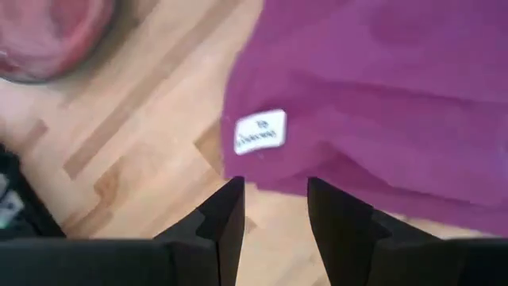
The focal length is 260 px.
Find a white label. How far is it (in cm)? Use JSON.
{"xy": [260, 130], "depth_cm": 23.9}
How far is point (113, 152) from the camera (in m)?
0.283
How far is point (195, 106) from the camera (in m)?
0.261
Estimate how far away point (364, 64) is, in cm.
22.6
